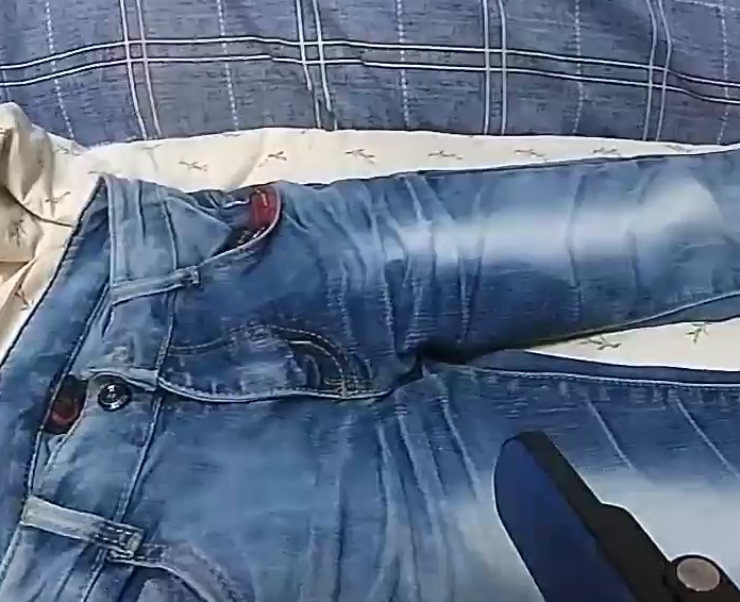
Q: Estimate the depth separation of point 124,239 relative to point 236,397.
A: 3.4 in.
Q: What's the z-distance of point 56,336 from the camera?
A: 13.3 in.
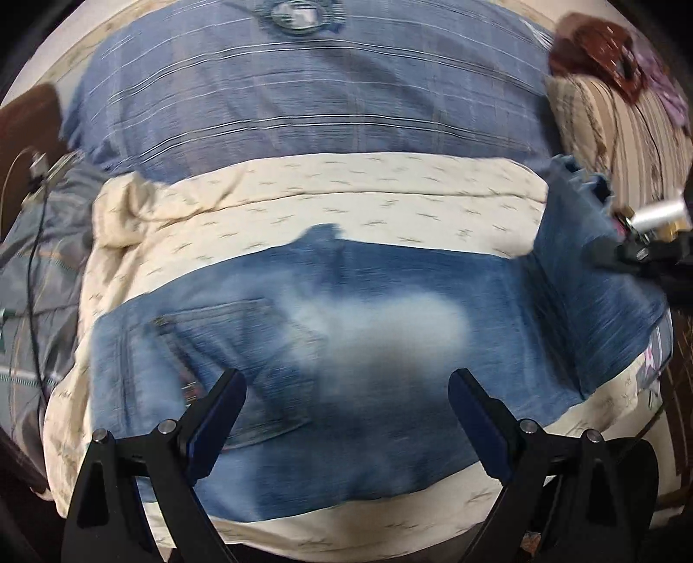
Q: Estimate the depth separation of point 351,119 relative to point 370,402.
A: 7.8 in.
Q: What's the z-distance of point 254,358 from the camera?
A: 7.2 in.
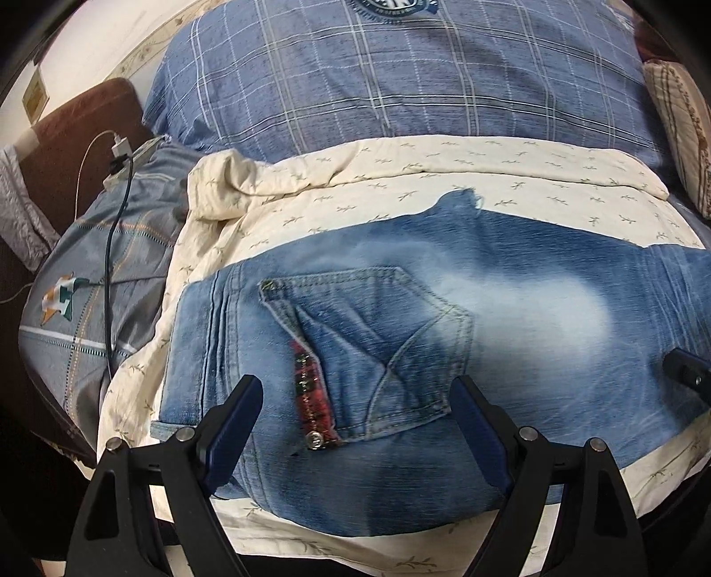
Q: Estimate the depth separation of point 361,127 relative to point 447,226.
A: 7.1 in.
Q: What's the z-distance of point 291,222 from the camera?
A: 12.6 in.
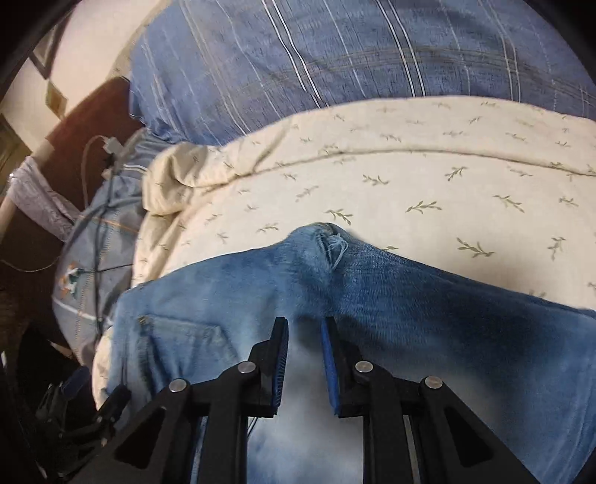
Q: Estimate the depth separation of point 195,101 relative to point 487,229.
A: 8.4 in.
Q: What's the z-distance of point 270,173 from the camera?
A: 10.9 in.
